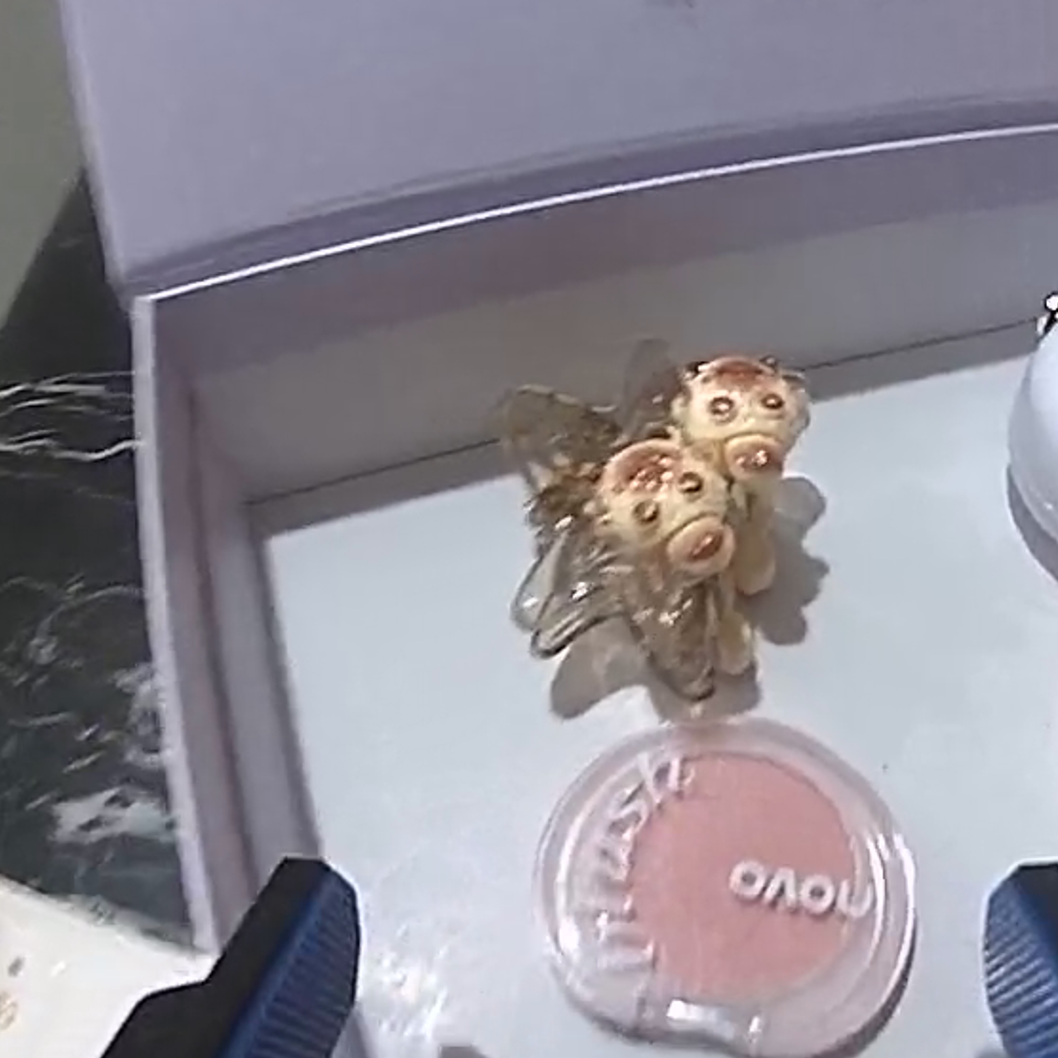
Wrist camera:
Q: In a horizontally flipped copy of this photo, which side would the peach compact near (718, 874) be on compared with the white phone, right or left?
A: left
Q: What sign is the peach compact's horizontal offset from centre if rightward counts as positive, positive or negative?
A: positive
